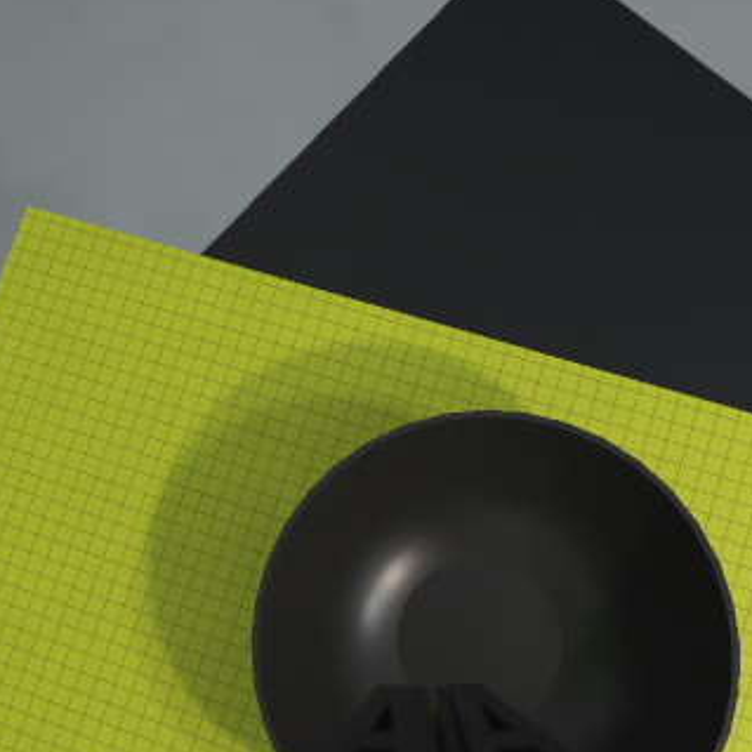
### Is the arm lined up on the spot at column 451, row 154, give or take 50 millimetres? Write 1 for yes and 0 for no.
0

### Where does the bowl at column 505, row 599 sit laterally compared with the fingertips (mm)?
right 71 millimetres

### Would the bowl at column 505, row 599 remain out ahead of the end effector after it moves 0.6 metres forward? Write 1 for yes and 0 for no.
0

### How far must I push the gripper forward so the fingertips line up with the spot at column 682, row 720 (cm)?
about 22.1 centimetres

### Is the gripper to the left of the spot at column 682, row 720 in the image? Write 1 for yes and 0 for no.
1

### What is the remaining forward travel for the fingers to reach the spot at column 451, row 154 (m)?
about 0.405 metres

